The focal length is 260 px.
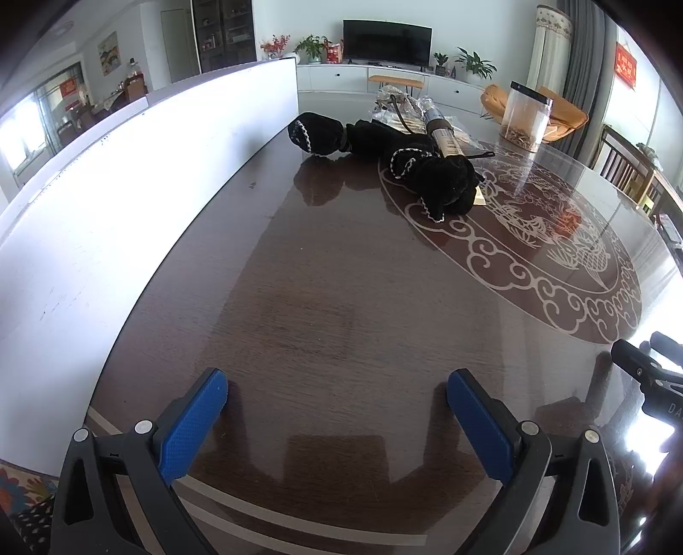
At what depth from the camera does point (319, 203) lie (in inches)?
7.69

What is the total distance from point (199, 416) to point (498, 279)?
180 millimetres

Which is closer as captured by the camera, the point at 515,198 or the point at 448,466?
the point at 448,466

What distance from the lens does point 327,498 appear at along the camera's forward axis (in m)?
0.087

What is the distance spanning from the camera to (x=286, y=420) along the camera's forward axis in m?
0.108

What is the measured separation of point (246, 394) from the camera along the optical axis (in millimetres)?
115

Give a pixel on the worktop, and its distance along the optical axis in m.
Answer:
(325, 299), 0.145 m

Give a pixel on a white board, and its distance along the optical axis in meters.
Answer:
(127,188), 0.123 meters

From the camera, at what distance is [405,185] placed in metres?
0.208

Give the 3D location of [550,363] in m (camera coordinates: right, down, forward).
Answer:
(0.128, 0.038, 0.114)

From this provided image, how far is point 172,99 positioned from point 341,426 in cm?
24.0

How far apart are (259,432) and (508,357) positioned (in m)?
0.133

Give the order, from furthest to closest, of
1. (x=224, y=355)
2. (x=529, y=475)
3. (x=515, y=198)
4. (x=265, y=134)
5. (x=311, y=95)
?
(x=311, y=95)
(x=265, y=134)
(x=515, y=198)
(x=224, y=355)
(x=529, y=475)

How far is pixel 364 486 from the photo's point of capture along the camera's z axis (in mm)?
90

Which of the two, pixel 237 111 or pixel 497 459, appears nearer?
pixel 497 459

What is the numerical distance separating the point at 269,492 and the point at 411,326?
4.19 inches

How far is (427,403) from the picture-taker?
0.361ft

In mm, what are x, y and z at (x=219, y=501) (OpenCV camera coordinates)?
(-52, 91, 83)

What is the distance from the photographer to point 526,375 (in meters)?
0.112
